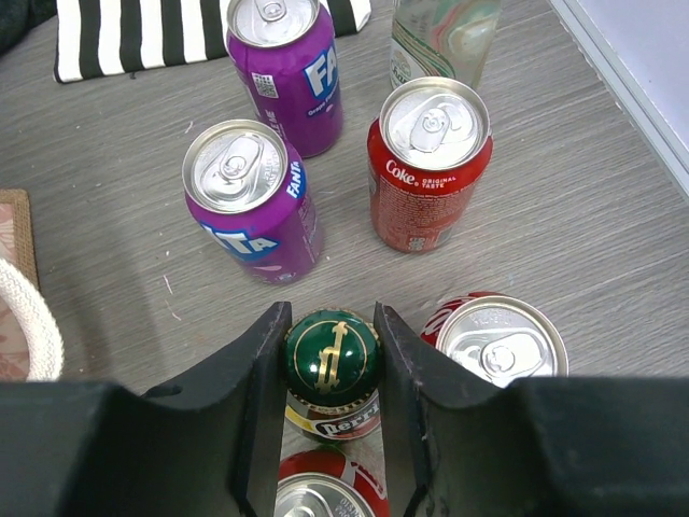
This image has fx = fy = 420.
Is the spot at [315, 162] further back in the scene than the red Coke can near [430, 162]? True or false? true
